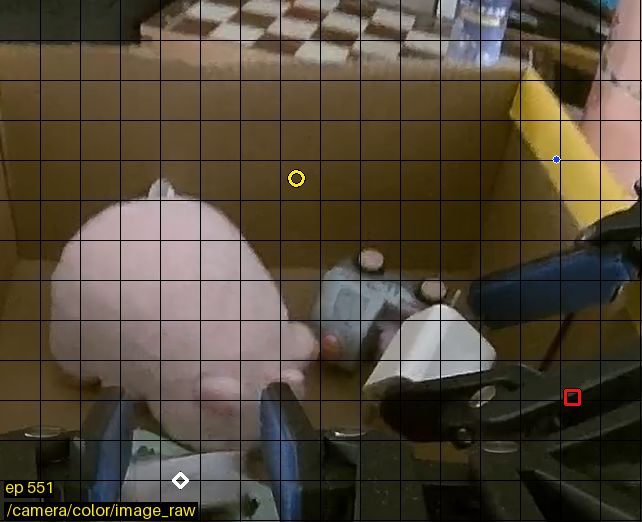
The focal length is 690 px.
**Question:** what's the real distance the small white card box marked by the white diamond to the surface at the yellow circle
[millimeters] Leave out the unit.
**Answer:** 183

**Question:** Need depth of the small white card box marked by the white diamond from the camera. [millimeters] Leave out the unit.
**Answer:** 134

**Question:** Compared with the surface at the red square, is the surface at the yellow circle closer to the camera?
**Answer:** No

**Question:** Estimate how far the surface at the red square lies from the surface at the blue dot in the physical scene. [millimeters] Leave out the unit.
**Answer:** 148

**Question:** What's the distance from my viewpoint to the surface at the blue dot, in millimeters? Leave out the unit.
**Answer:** 254

